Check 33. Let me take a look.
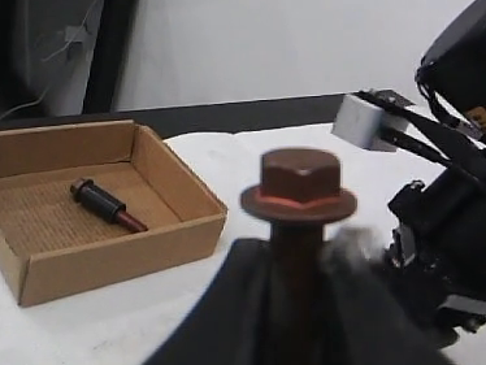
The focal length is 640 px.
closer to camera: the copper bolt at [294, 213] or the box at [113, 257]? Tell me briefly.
The closer one is the copper bolt.

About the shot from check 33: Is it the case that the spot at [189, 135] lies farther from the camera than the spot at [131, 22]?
Nope

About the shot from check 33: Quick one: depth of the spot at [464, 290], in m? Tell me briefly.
Roughly 0.295 m from the viewpoint.

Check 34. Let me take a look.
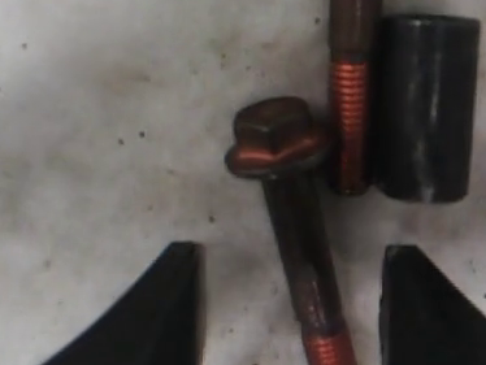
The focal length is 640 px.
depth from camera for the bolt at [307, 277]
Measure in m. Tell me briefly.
The camera is 0.127 m from the bolt at [307, 277].

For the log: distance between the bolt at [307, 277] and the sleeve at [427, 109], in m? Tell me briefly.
approx 0.040 m

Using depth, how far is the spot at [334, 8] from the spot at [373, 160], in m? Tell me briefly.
The distance is about 0.030 m.

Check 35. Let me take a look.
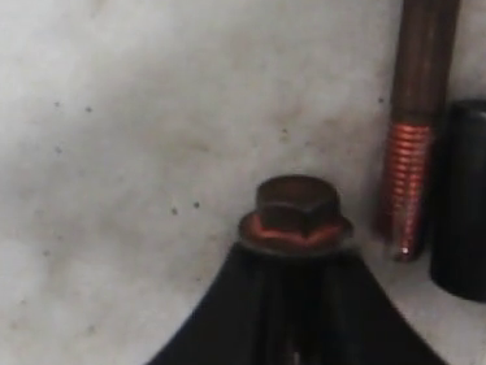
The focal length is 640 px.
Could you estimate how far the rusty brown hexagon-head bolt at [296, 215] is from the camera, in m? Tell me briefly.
Approximately 0.111 m.

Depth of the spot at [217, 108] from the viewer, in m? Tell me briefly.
The camera is 0.117 m from the spot at [217, 108].

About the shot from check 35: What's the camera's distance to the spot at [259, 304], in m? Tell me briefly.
Estimated at 0.094 m.

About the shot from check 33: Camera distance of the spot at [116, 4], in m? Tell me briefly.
The spot at [116, 4] sits about 1.460 m away.

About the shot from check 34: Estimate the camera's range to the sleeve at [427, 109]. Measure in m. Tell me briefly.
I'd say 0.112 m.

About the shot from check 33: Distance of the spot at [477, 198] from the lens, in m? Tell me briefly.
It's 0.304 m away.

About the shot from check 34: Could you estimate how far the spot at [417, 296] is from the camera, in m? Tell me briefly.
Somewhere near 0.095 m.

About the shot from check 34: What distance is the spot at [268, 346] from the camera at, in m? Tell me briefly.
I'd estimate 0.142 m.

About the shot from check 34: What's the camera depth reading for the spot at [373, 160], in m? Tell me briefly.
Roughly 0.122 m.

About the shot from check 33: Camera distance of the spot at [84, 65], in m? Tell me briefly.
About 1.624 m.

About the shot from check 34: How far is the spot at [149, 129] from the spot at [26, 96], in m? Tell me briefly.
Just about 0.023 m.

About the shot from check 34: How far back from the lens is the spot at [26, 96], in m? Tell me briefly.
I'd estimate 0.119 m.

